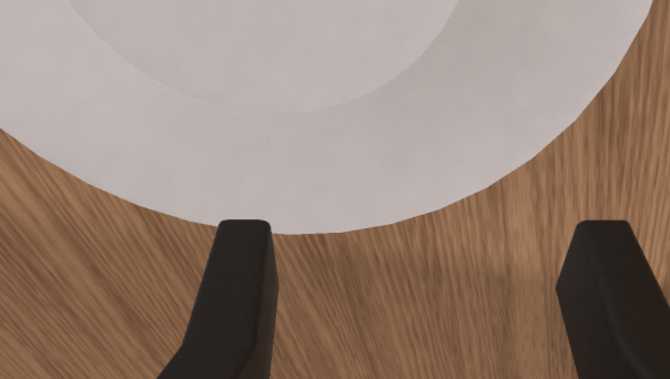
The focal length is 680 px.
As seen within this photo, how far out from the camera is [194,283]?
0.259 m

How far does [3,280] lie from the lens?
27.0cm

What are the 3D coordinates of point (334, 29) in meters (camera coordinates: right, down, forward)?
(0.000, -0.040, 0.171)

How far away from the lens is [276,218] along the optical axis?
20.8cm

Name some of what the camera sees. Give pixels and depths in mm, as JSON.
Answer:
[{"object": "plate", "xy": [276, 41], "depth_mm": 175}]

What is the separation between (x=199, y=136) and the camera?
0.640 ft

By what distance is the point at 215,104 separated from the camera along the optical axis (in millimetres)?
192

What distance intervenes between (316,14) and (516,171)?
79mm

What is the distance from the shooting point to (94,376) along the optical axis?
0.317 meters

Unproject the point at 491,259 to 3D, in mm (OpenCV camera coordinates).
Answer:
(54, 24, 234)

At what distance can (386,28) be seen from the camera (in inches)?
6.65

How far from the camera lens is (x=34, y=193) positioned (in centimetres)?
23.1

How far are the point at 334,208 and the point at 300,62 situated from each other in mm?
47

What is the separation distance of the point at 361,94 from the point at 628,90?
0.071m
